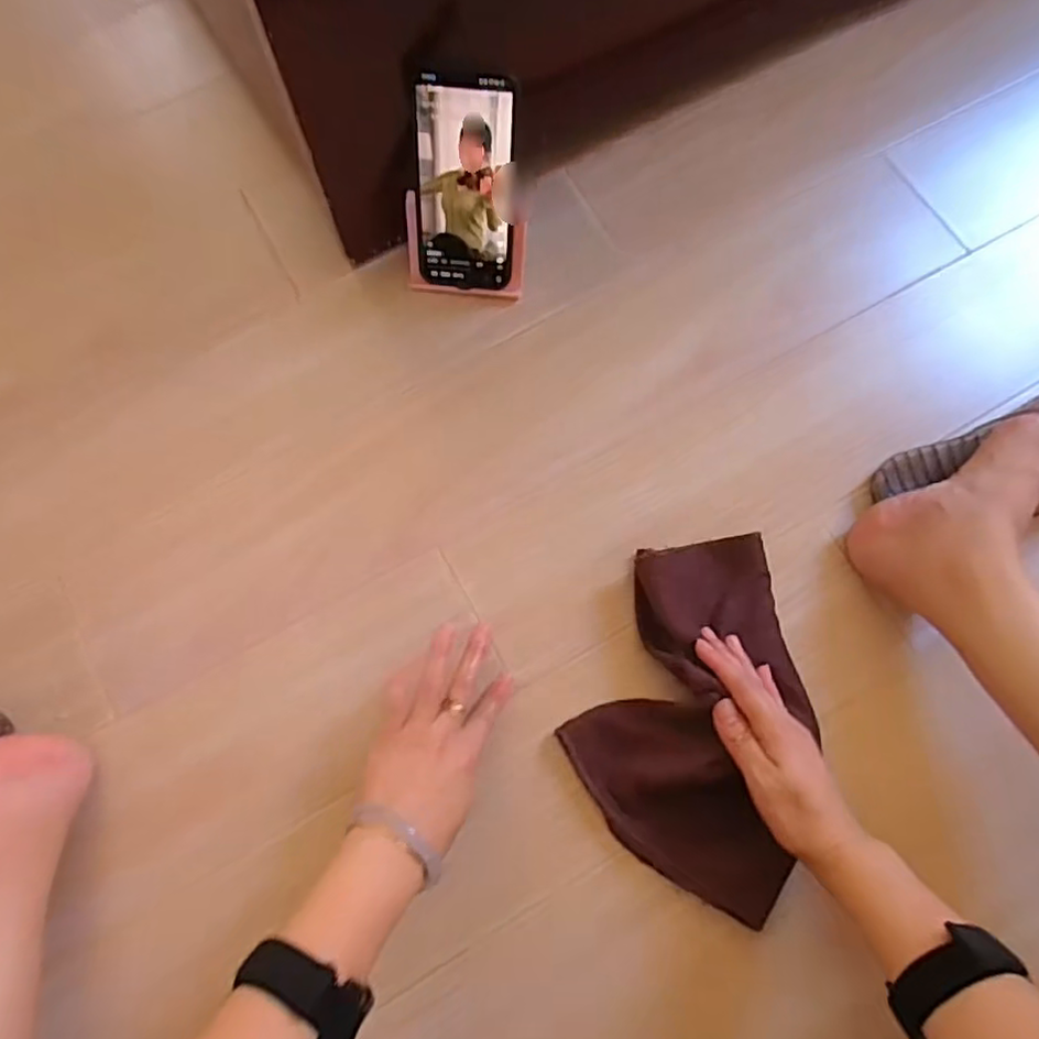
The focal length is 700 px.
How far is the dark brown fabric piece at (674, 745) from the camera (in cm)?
49.8
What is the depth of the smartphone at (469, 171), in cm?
54.9
